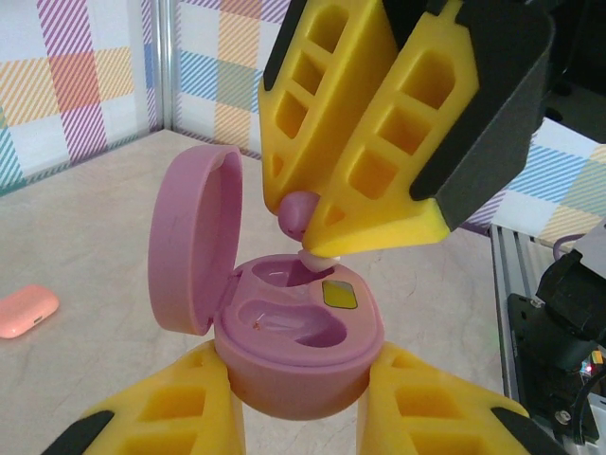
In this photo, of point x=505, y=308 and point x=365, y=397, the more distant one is point x=505, y=308.
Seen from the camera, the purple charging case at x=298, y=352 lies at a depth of 71 mm.
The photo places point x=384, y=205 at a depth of 84 mm.
